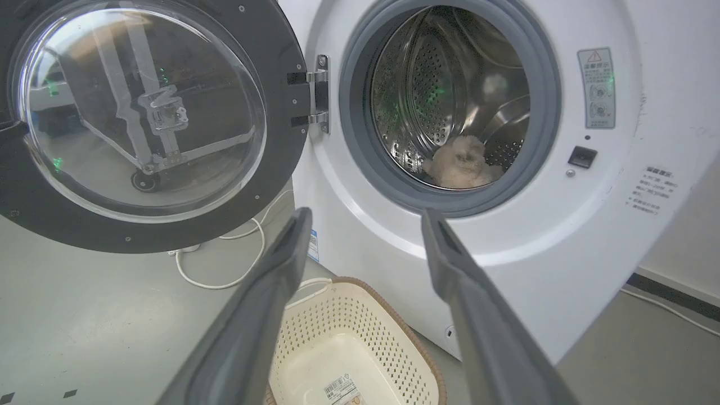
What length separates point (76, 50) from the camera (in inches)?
11.35

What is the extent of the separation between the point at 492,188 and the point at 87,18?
21.02 inches

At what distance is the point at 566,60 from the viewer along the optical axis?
281 millimetres

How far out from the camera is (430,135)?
81.2 centimetres

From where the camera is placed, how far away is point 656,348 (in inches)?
23.75

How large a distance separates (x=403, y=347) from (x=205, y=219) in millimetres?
421

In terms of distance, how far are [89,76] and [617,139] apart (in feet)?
1.929

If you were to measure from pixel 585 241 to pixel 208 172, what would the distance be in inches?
19.80

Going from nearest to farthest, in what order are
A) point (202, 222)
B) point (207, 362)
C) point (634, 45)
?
point (207, 362)
point (634, 45)
point (202, 222)

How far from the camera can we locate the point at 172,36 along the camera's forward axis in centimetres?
31.4

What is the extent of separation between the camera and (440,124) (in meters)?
0.791

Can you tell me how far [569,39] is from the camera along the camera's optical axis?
0.273 m

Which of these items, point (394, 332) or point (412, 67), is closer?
point (394, 332)

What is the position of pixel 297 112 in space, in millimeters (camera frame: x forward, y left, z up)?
(493, 110, 160)

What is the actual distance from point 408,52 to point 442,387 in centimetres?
75.9

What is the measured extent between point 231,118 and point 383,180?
10.88 inches

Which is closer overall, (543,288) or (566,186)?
(566,186)

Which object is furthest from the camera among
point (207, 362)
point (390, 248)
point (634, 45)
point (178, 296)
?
point (178, 296)

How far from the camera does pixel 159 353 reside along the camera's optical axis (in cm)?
57.3

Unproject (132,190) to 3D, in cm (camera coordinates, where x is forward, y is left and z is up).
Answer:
(36.3, 30.6, 1.5)

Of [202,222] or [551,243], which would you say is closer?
[551,243]

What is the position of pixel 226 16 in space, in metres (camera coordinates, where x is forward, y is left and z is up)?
(0.364, 0.179, 0.251)

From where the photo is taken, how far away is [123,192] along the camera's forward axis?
1.179ft
